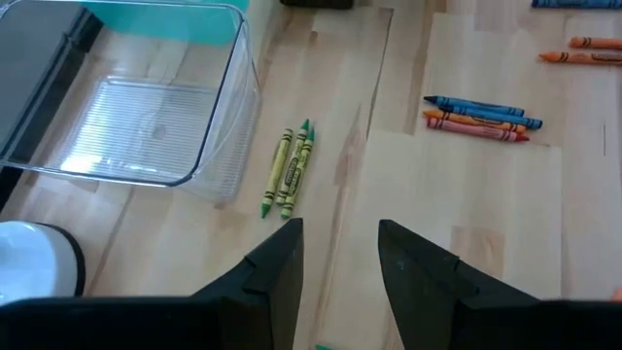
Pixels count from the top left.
Question: Tell me the sideways distance I'd have to cover to line up with the orange crayon at x=471, y=121.
A) left: 5.5 inches
B) right: 5.5 inches
Answer: B

Question: How much lateral travel brings the tool tip in line with the longer blue crayon at x=439, y=100?
A) right: 4.4 inches
B) left: 4.4 inches
Answer: A

Question: need the TCP aimed at the longer blue crayon at x=439, y=100, camera frame up or down?
A) down
B) up
Answer: B

Question: Question for the scene: gripper goes 5 inches ahead in its facing direction — is the orange crayon at x=471, y=121 still beyond it?
A) No
B) Yes
Answer: B

